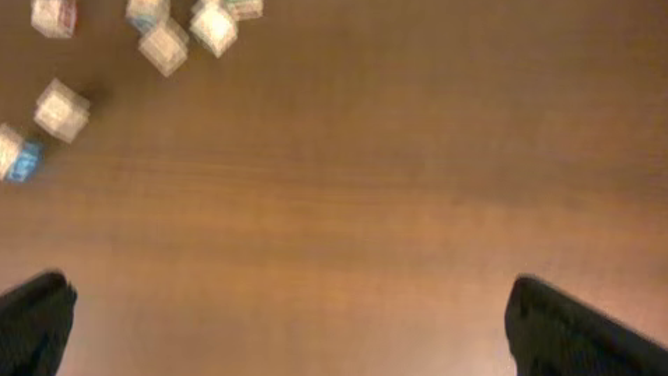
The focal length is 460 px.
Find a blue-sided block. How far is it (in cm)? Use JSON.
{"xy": [25, 167], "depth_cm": 43.8}
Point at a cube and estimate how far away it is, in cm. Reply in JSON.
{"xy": [53, 18], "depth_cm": 46.3}
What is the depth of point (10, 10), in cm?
51.0
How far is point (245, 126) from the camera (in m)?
0.432
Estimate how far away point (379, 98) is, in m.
0.421
